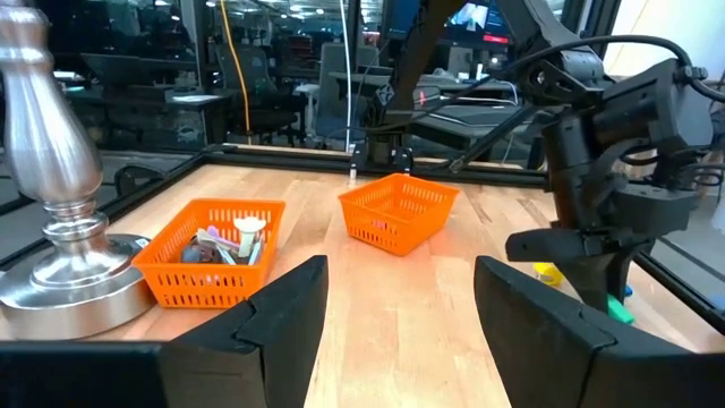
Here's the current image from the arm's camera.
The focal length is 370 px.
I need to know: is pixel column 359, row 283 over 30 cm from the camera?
yes

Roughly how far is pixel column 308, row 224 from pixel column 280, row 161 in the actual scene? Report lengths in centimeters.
29.7 cm

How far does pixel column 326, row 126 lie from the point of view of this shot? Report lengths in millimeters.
2488 mm

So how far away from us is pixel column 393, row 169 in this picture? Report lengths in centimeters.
75.6 cm

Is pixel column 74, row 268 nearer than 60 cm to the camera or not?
yes

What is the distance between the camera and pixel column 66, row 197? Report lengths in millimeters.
302 mm

